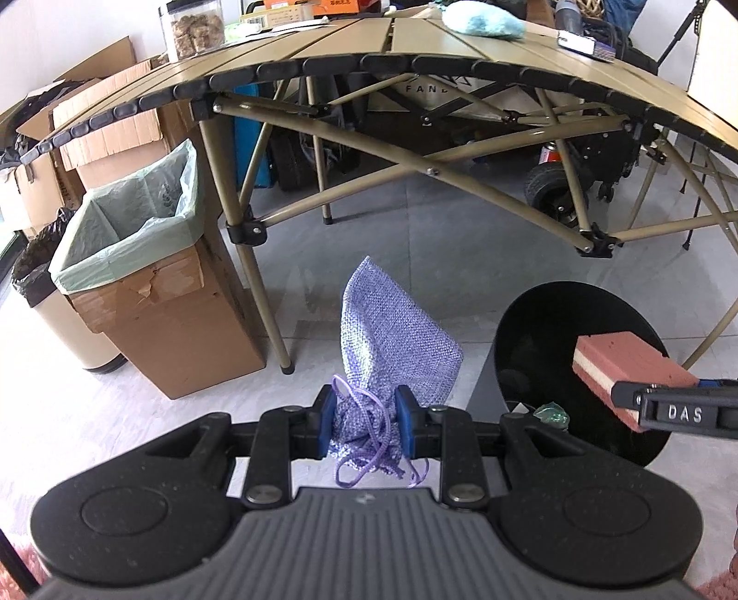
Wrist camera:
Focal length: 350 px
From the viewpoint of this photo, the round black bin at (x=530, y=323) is 37 cm away.
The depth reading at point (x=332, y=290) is 72 cm.
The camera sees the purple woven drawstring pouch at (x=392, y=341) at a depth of 20 cm.
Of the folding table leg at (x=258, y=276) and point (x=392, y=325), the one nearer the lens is point (x=392, y=325).
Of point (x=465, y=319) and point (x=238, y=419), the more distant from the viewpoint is point (x=465, y=319).
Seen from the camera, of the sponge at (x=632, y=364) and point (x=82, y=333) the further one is point (x=82, y=333).
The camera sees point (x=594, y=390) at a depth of 22 cm.
